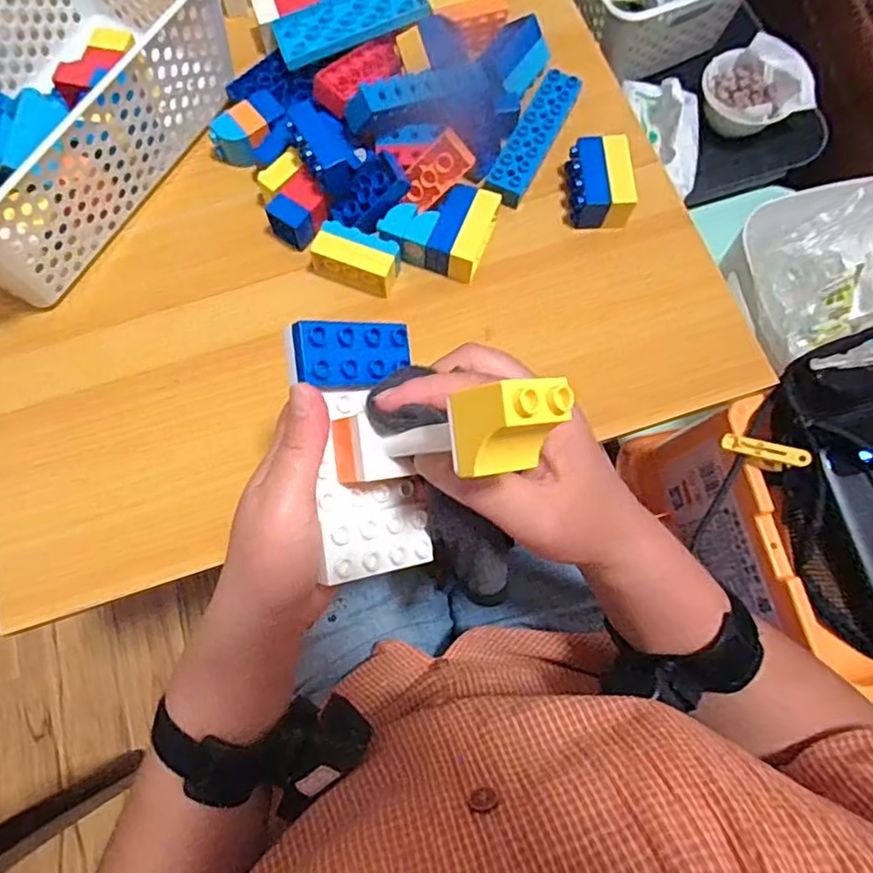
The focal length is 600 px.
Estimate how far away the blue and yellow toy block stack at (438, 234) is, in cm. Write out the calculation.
Edges: (378, 221), (481, 259)
True size: about 8.6 cm
Apparent size = sqrt((481 - 378)^2 + (259 - 221)^2) = 110 px
Distance from the camera = focal length * true size / apparent size = 600 * 8.6 / 110 = 46.9 cm
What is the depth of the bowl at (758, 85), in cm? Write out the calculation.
Edges: (703, 113), (810, 68)
True size: about 13.6 cm
Apparent size = sqrt((810 - 703)^2 + (113 - 68)^2) = 116 px
Distance from the camera = focal length * true size / apparent size = 600 * 13.6 / 116 = 70.3 cm
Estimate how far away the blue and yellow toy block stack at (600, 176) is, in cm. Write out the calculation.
Edges: (598, 135), (598, 229)
True size: about 7.4 cm
Apparent size = 229 - 135 = 94 px
Distance from the camera = focal length * true size / apparent size = 600 * 7.4 / 94 = 47.2 cm
